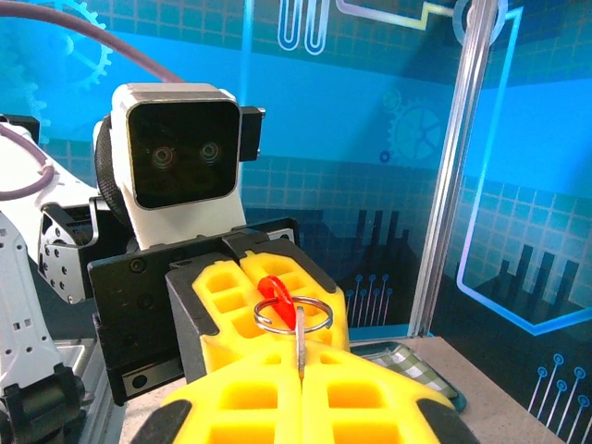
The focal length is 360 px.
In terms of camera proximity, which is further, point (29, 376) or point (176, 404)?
point (29, 376)

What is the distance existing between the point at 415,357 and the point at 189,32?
2.556 ft

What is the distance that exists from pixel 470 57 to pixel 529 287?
0.505 metres

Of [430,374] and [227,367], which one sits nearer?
[227,367]

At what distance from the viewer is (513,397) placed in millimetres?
699

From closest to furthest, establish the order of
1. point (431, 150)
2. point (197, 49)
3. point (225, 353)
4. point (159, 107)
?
point (225, 353), point (159, 107), point (197, 49), point (431, 150)

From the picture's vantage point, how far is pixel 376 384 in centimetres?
7.0

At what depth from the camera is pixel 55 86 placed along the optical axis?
2.006 feet

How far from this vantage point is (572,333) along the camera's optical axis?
0.603 m

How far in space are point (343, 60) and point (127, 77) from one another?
41.6 centimetres

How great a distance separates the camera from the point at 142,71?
64.3cm

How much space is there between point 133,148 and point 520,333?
2.580 ft

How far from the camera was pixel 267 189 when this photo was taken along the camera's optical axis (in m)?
0.762

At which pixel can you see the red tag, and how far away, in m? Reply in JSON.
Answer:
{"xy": [274, 289], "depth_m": 0.124}

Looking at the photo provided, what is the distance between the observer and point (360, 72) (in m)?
0.753

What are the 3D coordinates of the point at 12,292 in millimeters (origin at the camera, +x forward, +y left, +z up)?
(392, 312, -73)

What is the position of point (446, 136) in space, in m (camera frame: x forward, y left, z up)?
(0.852, -0.352, 0.211)

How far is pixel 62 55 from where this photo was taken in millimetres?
603
